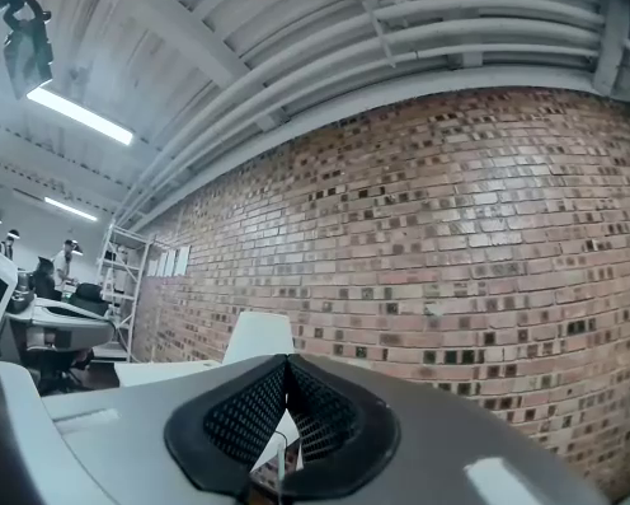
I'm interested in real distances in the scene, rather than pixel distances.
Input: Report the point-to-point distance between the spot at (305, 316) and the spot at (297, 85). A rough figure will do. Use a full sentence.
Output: Taking depth into account, the spot at (305, 316) and the spot at (297, 85) are 152 cm apart.
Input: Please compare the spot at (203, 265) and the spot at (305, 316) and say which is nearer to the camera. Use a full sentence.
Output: Measured from the camera, the closer of the spot at (203, 265) and the spot at (305, 316) is the spot at (305, 316).
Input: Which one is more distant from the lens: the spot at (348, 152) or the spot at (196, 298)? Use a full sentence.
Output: Out of the spot at (348, 152) and the spot at (196, 298), the one further from the camera is the spot at (196, 298).
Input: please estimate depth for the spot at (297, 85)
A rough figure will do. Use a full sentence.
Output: The camera is separated from the spot at (297, 85) by 114 cm.
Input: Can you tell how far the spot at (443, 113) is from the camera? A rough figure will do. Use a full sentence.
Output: Along the camera's viewing axis, the spot at (443, 113) is 87 cm out.
